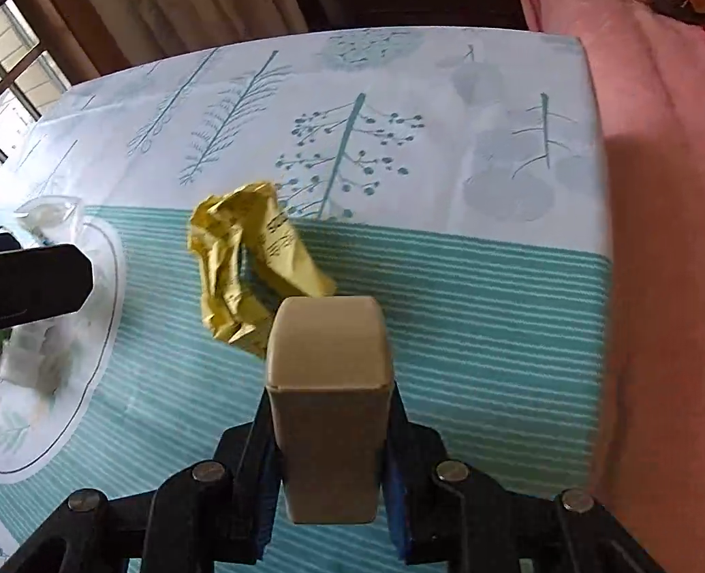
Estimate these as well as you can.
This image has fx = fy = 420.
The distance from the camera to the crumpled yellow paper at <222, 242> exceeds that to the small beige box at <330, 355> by 6.9 cm.
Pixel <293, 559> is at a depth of 13.2 cm.
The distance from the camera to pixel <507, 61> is 24.9 cm.
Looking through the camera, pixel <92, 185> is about 29.8 cm away.
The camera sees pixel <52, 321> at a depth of 22.1 cm.
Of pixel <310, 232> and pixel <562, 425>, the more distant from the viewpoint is pixel <310, 232>.
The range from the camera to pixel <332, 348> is 8.8 cm.
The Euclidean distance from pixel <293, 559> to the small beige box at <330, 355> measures 10.0 cm.
